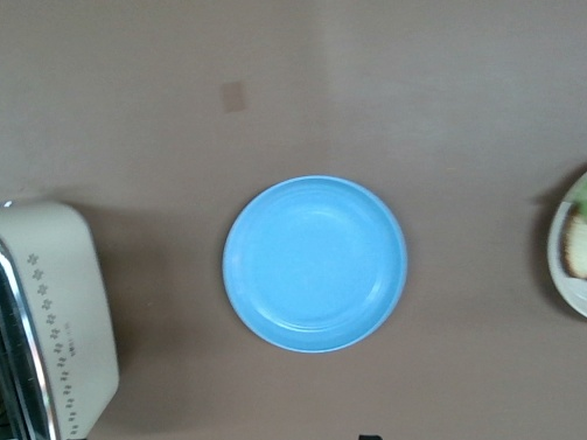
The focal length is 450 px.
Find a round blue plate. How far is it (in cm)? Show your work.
Pixel: (315, 259)
Opposite edges: (223, 264), (406, 264)
Apparent size = 406 - 223 = 183 px
Actual size ~ 20.2 cm
Distance from the camera = focal length * actual size / apparent size = 450 * 20.2 / 183 = 49.7 cm
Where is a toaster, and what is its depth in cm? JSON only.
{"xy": [1, 283], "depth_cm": 34.0}
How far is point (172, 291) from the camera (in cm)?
52.9
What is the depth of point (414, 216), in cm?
50.6
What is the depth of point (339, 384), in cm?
55.3
